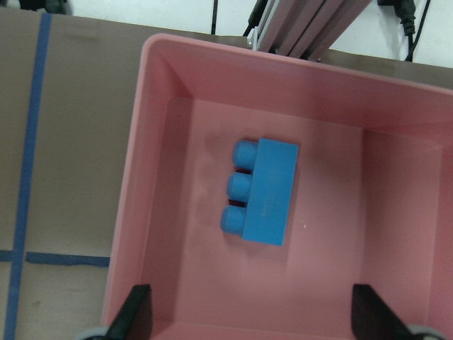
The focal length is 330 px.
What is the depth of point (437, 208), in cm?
38.5
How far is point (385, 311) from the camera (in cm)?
11.9
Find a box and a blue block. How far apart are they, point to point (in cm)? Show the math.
Box: at (370, 219), depth ≈ 38.2 cm
Blue block: at (265, 190), depth ≈ 33.2 cm
Difference in the image plane ≈ 13.3 cm
Depth difference = 38.2 - 33.2 = 5.0 cm
Straight-line distance = √(difference in the image plane² + depth difference²) = √(13.3² + 5.0²) = 14.2 cm
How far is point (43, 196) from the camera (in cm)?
36.1
